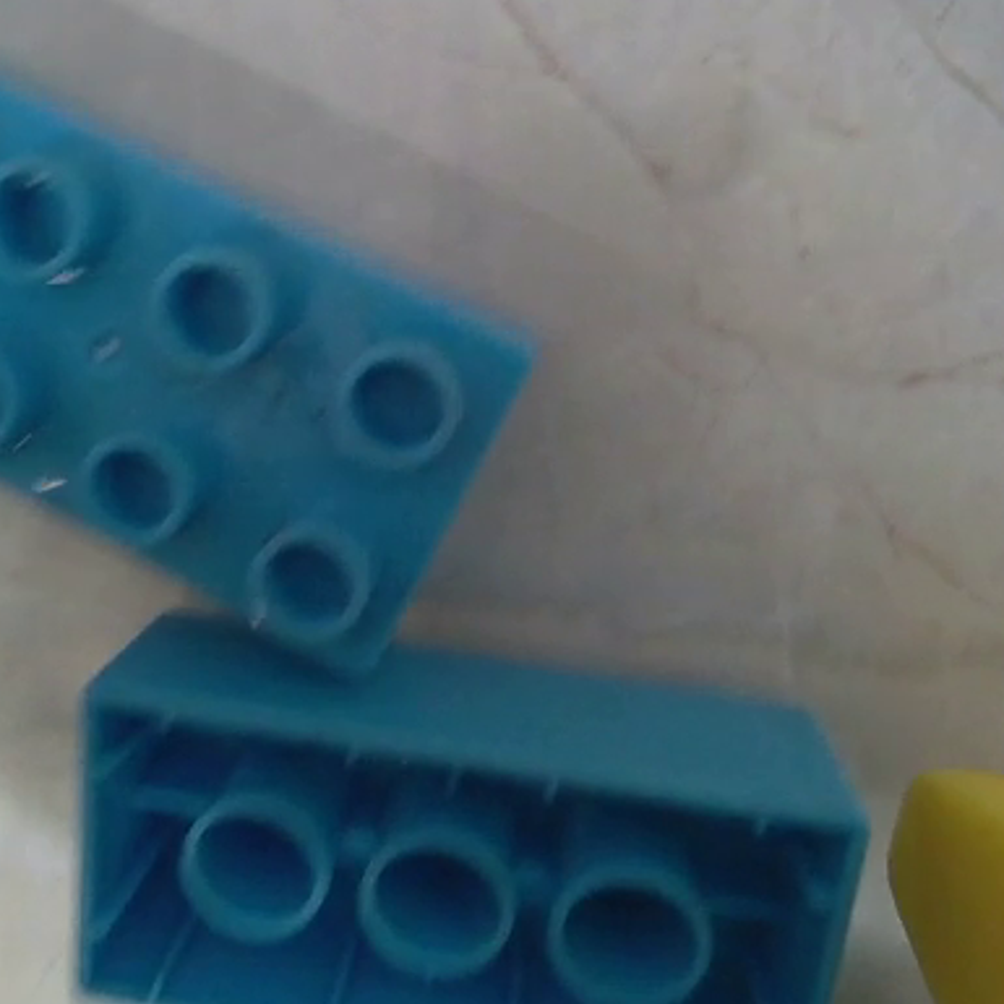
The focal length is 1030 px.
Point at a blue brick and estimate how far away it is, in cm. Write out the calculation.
Pixel: (110, 335)
Edge pixels: (32, 495), (198, 176)
Span in the image = sqrt((198 - 32)^2 + (495 - 176)^2) = 360 px
Real span ≈ 3.1 cm
Depth = focal length * real span / span in the image = 1030 * 3.1 / 360 = 8.9 cm
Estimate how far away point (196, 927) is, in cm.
9.4
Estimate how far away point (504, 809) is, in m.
0.088
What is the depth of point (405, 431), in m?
0.082
